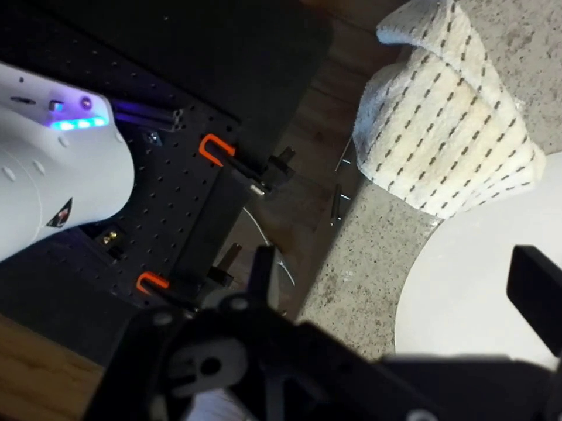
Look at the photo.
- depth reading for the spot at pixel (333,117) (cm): 127.8
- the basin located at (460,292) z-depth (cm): 58.8
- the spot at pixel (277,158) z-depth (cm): 59.2
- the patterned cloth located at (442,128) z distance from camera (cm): 43.0
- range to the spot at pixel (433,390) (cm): 8.4
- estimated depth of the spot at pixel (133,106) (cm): 51.2
